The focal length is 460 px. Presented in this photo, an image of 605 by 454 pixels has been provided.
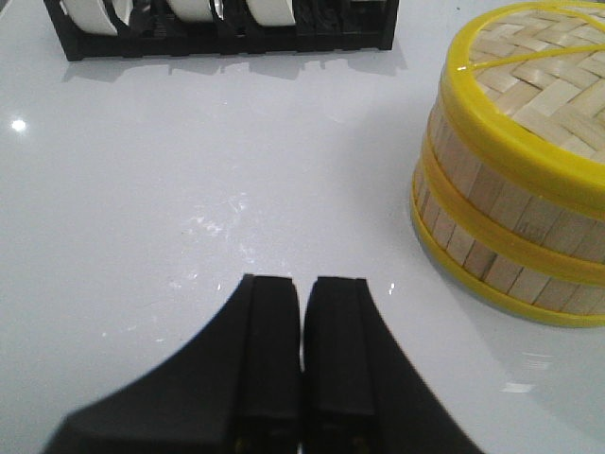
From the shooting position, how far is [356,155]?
18.28 inches

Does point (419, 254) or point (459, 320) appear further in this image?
point (419, 254)

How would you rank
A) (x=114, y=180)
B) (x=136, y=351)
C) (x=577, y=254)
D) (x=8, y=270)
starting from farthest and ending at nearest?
(x=114, y=180) > (x=8, y=270) > (x=136, y=351) > (x=577, y=254)

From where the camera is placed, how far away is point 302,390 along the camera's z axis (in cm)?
8.0

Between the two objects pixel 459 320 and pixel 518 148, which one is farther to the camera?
pixel 459 320

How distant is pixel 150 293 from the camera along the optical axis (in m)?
0.359

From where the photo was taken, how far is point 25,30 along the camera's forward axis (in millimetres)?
622

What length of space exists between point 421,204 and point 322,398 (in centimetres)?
32.6

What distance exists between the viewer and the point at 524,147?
26.4 centimetres

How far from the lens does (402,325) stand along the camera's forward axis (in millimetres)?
342

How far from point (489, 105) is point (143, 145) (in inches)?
13.14

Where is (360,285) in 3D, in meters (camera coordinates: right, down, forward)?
(0.014, 0.019, 0.111)

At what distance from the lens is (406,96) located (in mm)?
529

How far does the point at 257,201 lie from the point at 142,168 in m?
0.121

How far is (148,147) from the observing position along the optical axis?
0.470m

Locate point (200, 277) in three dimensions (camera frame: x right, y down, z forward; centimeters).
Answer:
(-8.2, 5.7, 36.9)

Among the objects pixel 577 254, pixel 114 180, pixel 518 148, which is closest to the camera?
pixel 518 148

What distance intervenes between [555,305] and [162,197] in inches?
13.01

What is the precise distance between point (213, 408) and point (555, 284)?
0.304 meters

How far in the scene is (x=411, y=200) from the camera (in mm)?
411

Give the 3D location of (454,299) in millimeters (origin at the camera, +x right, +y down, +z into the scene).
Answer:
(116, 71, 357)

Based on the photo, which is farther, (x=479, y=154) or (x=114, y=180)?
(x=114, y=180)
